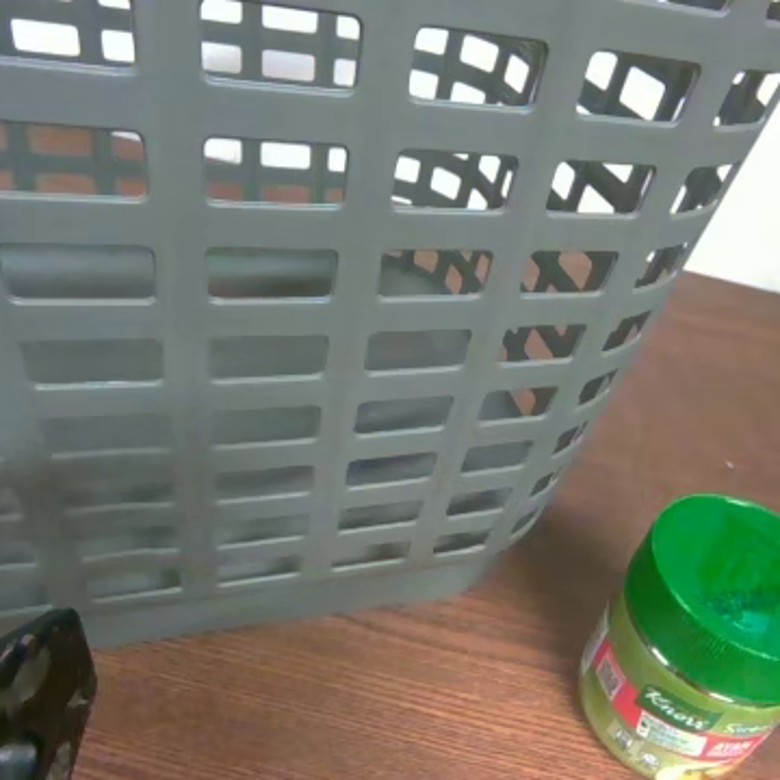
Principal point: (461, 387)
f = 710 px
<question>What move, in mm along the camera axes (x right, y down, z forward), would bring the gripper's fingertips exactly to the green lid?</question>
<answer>(84, 27, 120)</answer>
